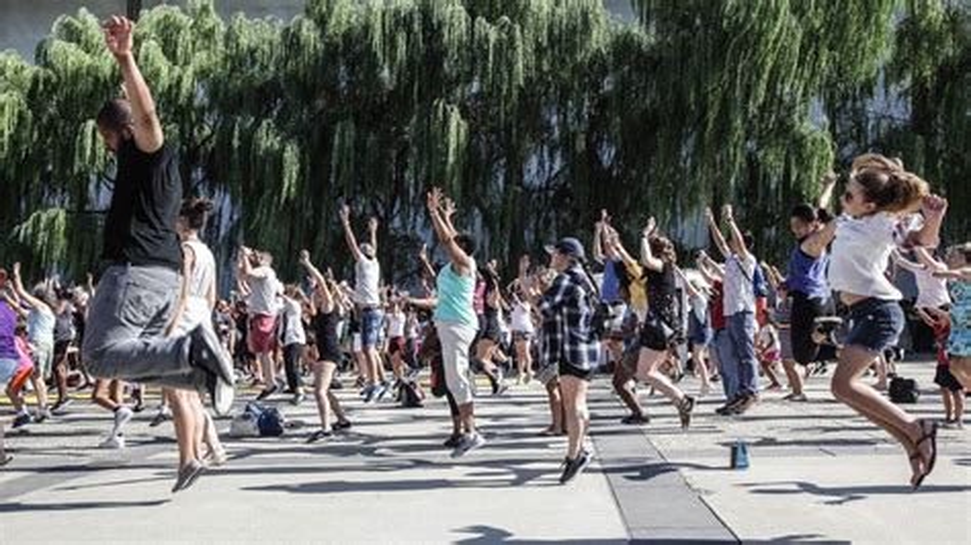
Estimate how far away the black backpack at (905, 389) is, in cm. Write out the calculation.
Edge pixels: (888, 390), (918, 390)
Actual size ~ 30.4 cm
Size in pixels = 918 - 888 = 30 px
Focal length ~ 1060 px
Distance from the camera = focal length * actual size / size in pixels = 1060 * 30.4 / 30 = 1074.1 cm
